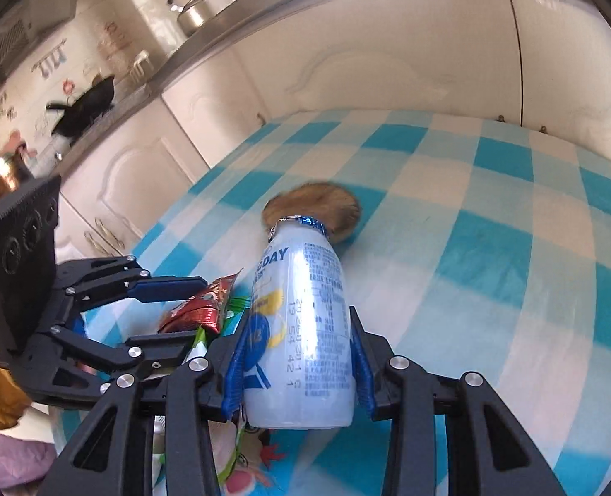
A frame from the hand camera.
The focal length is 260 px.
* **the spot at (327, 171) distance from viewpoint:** 22.7 cm
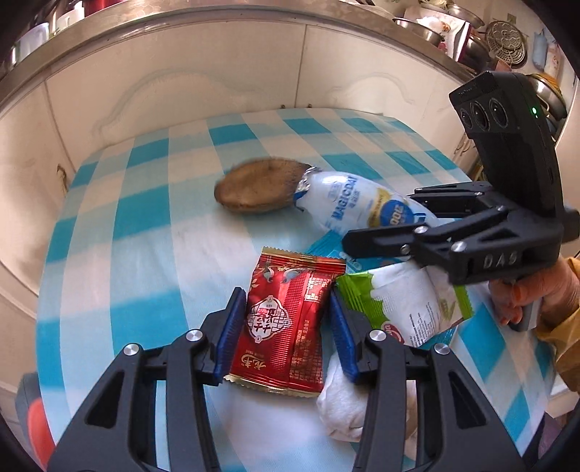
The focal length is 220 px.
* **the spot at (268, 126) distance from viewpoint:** 28.4 cm
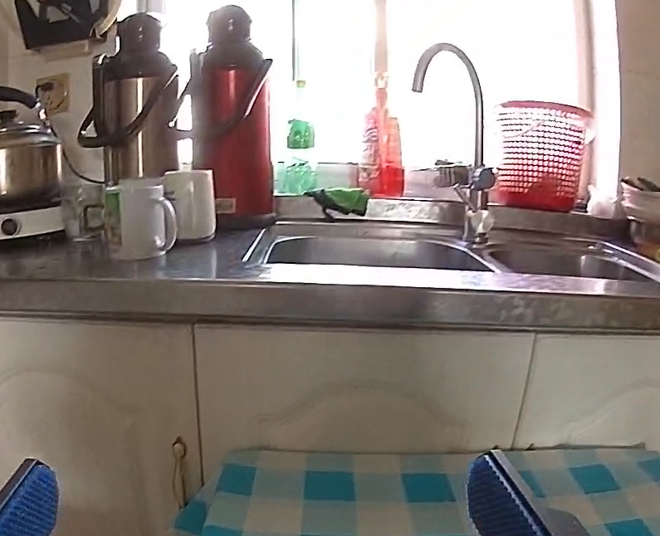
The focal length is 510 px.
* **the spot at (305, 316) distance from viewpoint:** 53.9 cm
